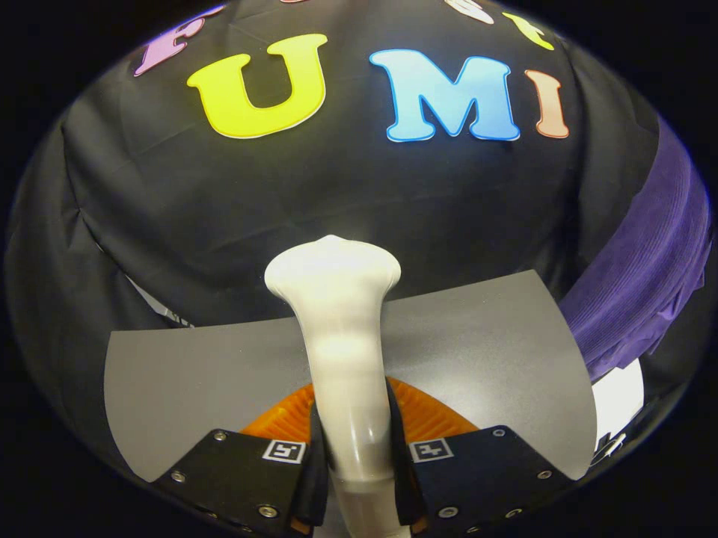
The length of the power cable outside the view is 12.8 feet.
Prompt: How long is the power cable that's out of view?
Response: The power cable is 12.8 feet long.

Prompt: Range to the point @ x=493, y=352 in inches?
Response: 7.0

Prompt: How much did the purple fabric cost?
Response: I can't tell what the purple fabric cost from a photo.

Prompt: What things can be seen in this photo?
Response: There are colourful letters on black cloth, a smooth white object with a flared end, a grey panel, a purple fabric and a gripper with orange and black parts.

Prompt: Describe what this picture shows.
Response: A gripper holds a smooth white object with a flared end in front of a grey panel, with black cloth decorated with colourful letters behind it and purple fabric to the right.

